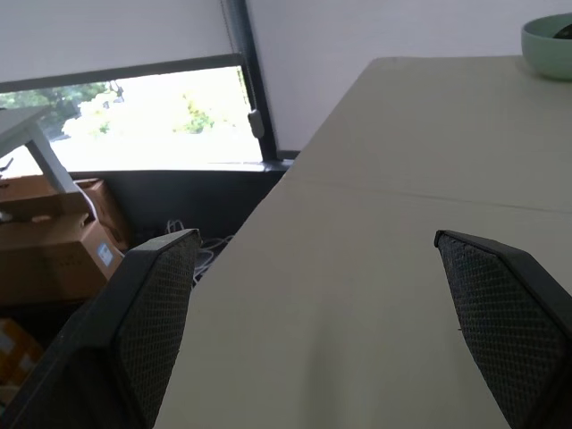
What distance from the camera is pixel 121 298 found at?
0.208 feet

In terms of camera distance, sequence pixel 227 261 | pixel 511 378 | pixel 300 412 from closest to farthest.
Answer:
pixel 511 378
pixel 300 412
pixel 227 261

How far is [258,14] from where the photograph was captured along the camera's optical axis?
0.93 meters

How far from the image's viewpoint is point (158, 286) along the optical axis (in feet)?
0.23

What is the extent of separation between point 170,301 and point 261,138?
108.4cm

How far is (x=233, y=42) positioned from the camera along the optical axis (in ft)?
3.22

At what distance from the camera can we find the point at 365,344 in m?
0.21

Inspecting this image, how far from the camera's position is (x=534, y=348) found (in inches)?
2.48

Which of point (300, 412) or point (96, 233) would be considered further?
point (96, 233)

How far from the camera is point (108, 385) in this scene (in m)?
0.06

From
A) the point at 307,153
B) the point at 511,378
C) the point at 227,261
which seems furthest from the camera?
the point at 307,153

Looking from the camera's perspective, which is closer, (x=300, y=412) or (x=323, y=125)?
(x=300, y=412)

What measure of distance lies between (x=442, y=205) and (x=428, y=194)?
0.80 inches

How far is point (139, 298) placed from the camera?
6.4 cm

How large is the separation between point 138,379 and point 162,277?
2.0cm

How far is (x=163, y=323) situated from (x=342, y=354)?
156mm

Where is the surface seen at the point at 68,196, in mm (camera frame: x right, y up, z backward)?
(-665, 61, -1071)

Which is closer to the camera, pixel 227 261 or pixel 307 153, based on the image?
pixel 227 261

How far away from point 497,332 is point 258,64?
1.05 meters

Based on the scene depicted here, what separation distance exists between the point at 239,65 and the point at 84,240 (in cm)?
69.3

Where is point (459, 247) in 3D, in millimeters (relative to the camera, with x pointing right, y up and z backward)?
(46, -8, -92)

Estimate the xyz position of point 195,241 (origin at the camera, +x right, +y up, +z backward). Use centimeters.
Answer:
(-2.6, -0.7, -10.0)

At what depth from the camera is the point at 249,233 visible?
1.073 ft
